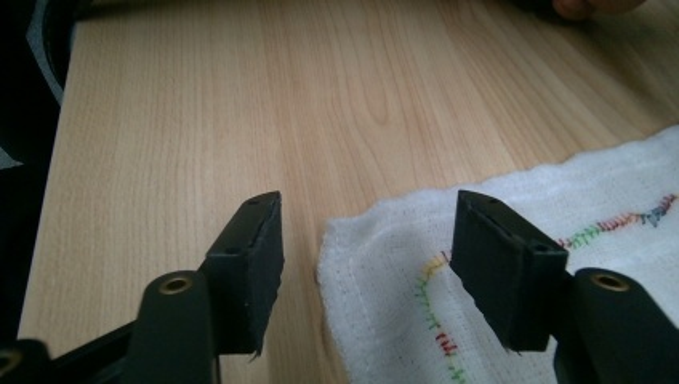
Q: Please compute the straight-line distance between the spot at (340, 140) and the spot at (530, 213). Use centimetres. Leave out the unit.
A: 7.8
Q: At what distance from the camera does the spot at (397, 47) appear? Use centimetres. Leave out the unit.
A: 16.7
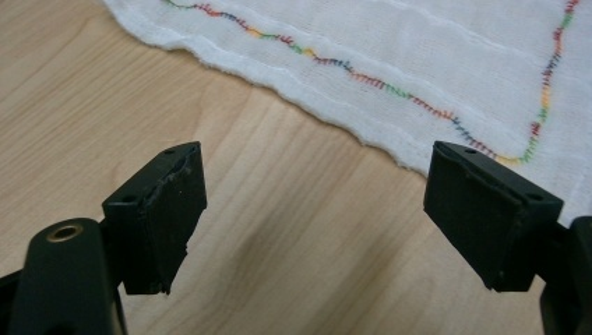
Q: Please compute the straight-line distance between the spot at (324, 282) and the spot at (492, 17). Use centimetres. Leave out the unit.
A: 17.5
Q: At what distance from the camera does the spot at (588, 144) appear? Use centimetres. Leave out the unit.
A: 13.7
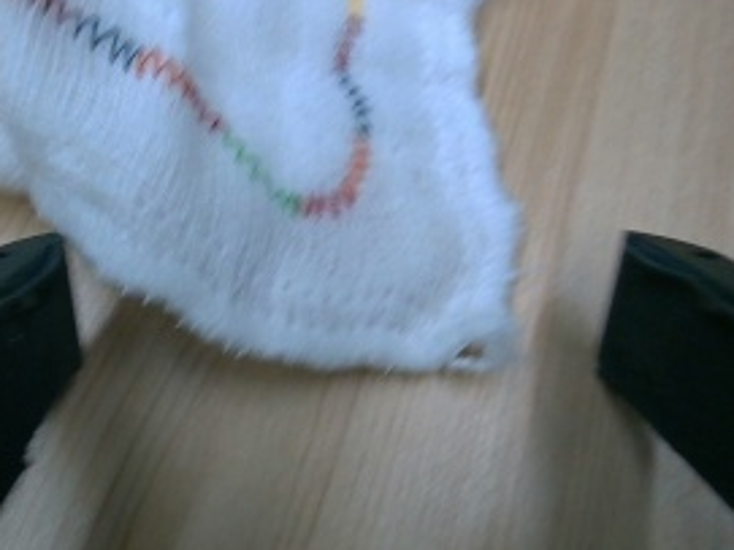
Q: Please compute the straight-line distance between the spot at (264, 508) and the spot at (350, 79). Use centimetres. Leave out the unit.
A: 7.7
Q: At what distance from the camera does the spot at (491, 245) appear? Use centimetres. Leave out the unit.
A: 10.4
